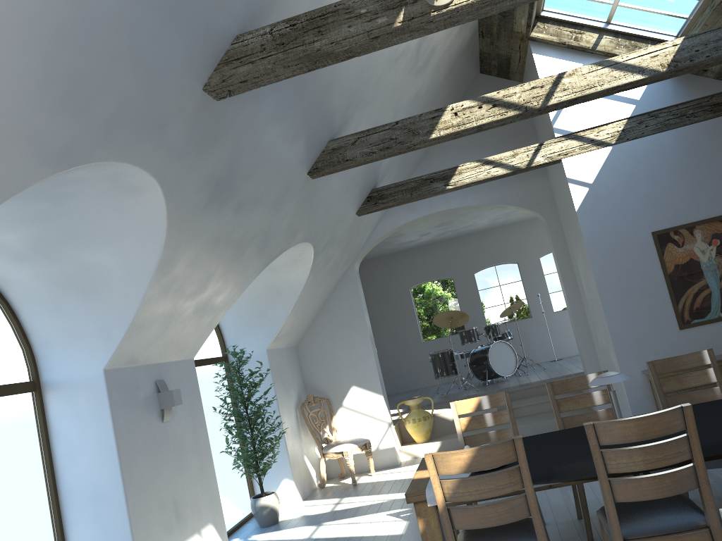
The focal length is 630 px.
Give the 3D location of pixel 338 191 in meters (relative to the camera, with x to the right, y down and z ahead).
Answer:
(-0.23, -0.79, 6.23)

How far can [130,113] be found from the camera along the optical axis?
2.99 meters

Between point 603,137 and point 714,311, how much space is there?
2.13 metres

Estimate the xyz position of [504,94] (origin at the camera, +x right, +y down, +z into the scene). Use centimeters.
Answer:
(115, -141, 501)

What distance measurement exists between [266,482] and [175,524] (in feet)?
8.83

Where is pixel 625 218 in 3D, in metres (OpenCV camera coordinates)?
(2.79, -0.55, 6.61)

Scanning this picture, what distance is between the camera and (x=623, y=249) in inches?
259

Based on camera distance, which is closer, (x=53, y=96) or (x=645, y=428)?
(x=53, y=96)

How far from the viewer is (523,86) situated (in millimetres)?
4979

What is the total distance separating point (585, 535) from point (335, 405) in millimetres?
4513

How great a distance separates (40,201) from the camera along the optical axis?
11.3 ft

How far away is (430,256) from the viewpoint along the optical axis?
529 inches

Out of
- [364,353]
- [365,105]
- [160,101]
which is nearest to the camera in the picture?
[160,101]

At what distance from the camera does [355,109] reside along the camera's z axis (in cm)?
537

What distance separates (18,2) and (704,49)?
4.63 metres

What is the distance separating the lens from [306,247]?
21.5 feet

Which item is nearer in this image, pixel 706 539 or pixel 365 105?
pixel 706 539

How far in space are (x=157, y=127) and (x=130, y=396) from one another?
2.15 m

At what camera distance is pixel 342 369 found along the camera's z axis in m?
8.38

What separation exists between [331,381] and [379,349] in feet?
17.0

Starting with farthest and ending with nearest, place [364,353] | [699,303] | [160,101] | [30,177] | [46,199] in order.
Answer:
[364,353] → [699,303] → [46,199] → [160,101] → [30,177]

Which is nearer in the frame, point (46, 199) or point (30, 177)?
point (30, 177)

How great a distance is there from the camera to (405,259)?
1355 centimetres
